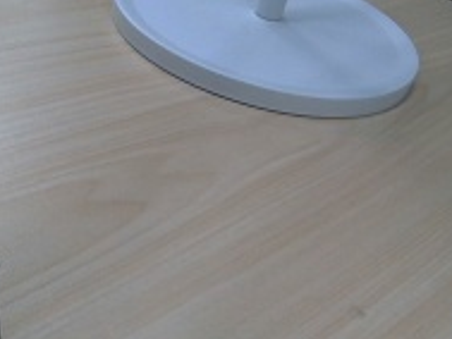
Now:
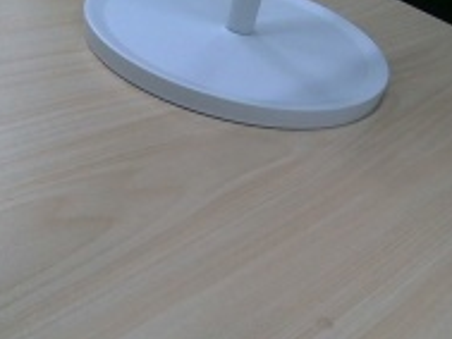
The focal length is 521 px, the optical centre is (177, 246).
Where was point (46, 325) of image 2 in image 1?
[82, 307]
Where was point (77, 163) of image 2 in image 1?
[109, 147]
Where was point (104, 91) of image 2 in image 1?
[133, 75]
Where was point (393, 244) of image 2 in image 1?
[423, 235]
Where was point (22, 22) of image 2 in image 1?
[51, 4]
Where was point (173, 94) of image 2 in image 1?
[203, 79]
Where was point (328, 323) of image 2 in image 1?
[359, 312]
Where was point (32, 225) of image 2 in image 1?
[66, 207]
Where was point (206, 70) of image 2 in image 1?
[236, 56]
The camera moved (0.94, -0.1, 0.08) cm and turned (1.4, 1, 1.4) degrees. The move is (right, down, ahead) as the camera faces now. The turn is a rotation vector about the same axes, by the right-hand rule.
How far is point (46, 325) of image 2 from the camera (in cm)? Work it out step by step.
Same point in image 1: (82, 307)
Lens distortion: small
With the camera's turn undone = (82, 307) rotated by (-1.4, -1, -1.4) degrees = (74, 323)
Disparity in x = 74 - 46 = 28 px
Pixels from centre = 74 - 177 = -103 px
Depth = (focal length × move right - pixels from centre × move ahead) / disparity = (521 × 0.94 - (-103) × 0.08) / 28 = (489.74 - (-8.24)) / 28 = 497.98 / 28 = 17.8 cm
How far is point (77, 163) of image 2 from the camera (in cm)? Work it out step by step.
Same point in image 1: (109, 147)
Lens distortion: small
With the camera's turn undone = (109, 147) rotated by (-1.4, -1, -1.4) degrees = (98, 162)
Disparity in x = 98 - 77 = 21 px
Pixels from centre = 98 - 177 = -79 px
Depth = (focal length × move right - pixels from centre × move ahead) / disparity = (521 × 0.94 - (-79) × 0.08) / 21 = (489.74 - (-6.32)) / 21 = 496.06 / 21 = 23.6 cm
